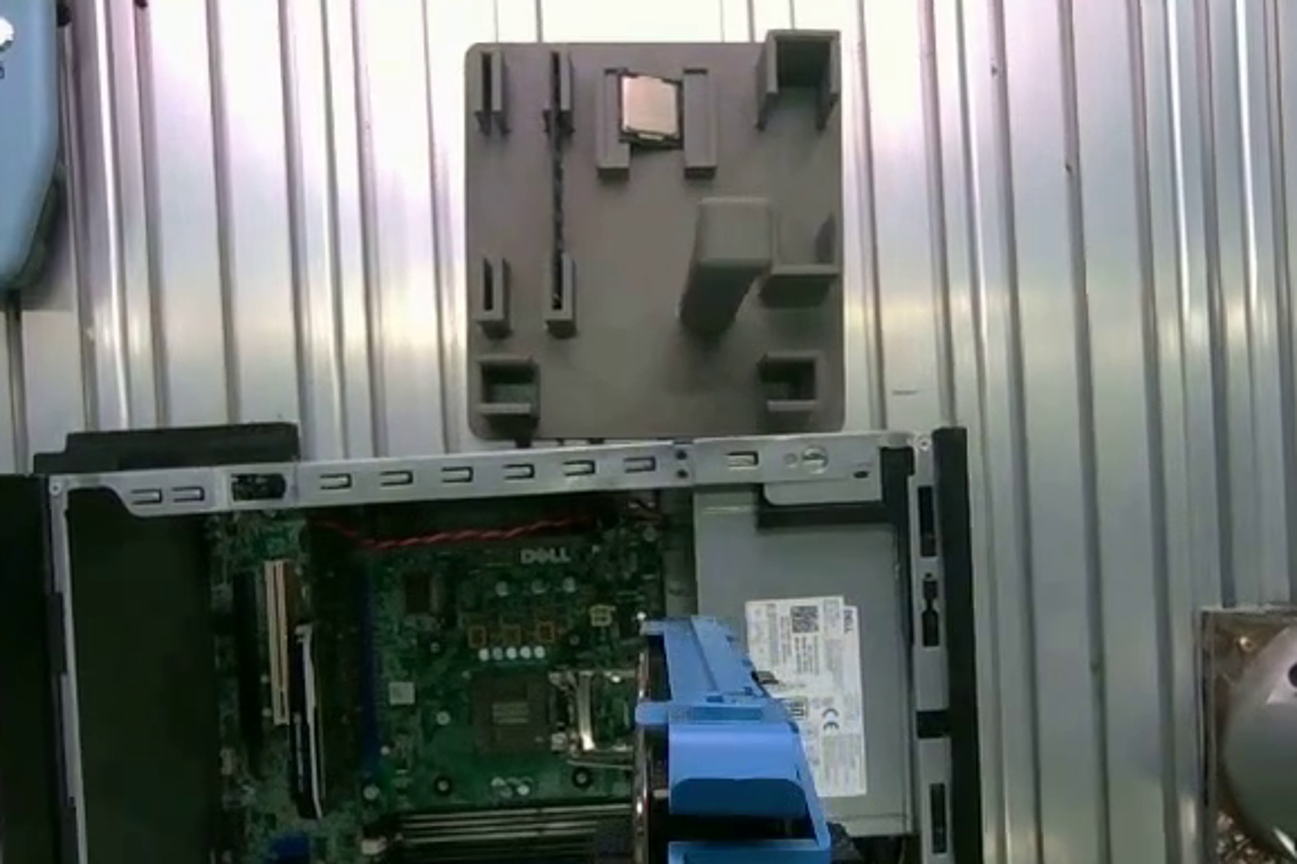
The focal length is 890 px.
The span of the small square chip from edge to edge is 3.1 cm.
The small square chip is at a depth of 48.1 cm.
